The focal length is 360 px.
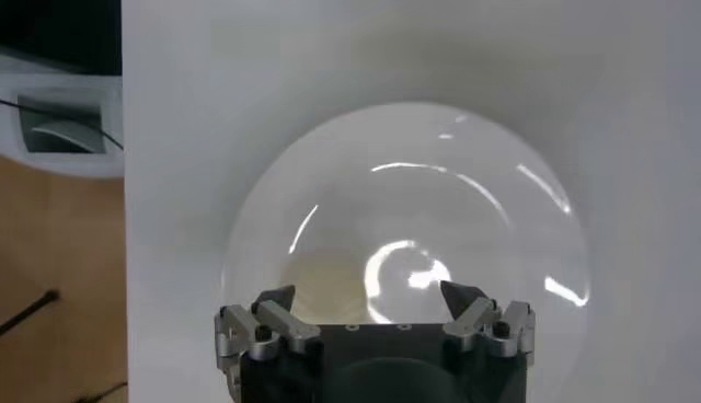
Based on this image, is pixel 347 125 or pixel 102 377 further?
pixel 102 377

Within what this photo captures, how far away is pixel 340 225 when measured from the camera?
12.25 inches

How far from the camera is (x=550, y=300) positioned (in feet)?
1.06

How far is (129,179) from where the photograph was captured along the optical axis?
30.4cm

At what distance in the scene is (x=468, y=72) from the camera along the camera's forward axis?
0.32 metres

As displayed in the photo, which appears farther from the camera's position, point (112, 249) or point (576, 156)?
point (112, 249)

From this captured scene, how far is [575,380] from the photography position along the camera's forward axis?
34.1 cm

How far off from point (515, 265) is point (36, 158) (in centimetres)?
98.1

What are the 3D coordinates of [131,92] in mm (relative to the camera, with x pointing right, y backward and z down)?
(-187, -301, -98)

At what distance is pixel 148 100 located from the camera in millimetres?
302

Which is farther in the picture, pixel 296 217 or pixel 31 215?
pixel 31 215

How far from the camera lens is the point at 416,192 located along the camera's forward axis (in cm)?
31.2

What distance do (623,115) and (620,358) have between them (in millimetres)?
230

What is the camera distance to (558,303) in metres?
0.32

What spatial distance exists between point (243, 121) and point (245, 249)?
109 millimetres

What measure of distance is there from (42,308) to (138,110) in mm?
1053

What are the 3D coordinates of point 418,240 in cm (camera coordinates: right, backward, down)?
(5.8, -31.9, 2.8)

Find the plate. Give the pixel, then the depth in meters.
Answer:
(493, 196), 0.314 meters
